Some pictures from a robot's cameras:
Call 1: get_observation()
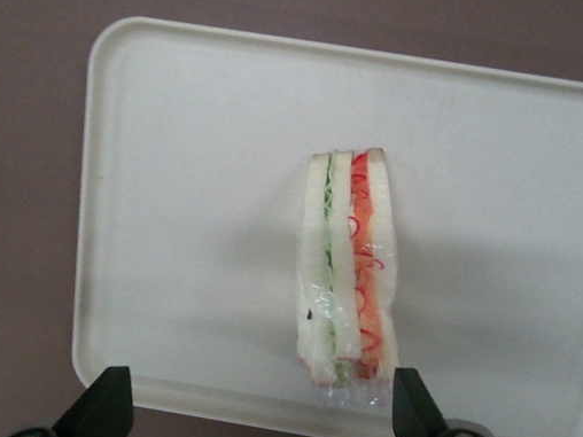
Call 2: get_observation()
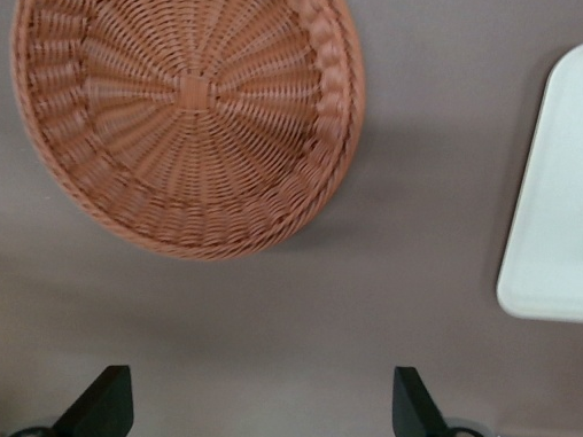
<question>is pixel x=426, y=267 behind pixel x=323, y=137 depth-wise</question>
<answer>yes</answer>
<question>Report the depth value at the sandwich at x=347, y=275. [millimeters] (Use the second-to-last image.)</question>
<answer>~238 millimetres</answer>
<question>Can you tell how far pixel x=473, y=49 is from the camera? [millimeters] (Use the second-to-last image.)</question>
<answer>~268 millimetres</answer>
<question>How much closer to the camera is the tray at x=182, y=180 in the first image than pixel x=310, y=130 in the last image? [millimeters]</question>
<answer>107 millimetres</answer>
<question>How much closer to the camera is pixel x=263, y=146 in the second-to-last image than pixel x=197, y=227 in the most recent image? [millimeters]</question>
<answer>144 millimetres</answer>
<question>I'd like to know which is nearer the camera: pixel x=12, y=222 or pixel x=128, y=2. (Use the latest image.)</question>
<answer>pixel x=128, y=2</answer>
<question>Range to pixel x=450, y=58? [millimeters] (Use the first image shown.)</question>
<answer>~270 millimetres</answer>
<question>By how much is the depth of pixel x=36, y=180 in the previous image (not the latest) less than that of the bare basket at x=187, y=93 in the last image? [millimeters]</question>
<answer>97 millimetres</answer>
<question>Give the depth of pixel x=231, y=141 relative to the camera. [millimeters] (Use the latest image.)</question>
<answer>~419 millimetres</answer>
